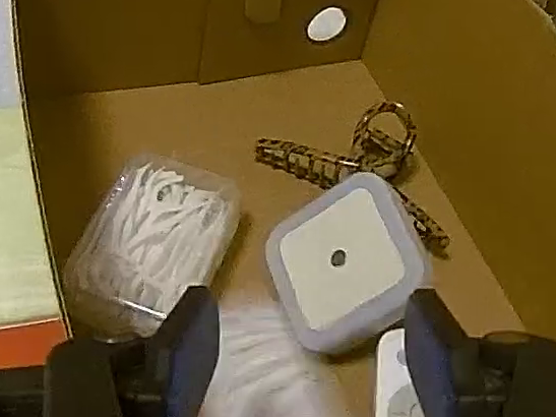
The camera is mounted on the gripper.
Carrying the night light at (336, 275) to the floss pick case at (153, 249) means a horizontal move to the left in the frame.
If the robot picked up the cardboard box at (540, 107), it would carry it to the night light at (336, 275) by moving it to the left in the frame.
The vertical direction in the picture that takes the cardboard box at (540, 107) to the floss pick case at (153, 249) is down.
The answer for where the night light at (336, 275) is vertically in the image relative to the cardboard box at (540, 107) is down.
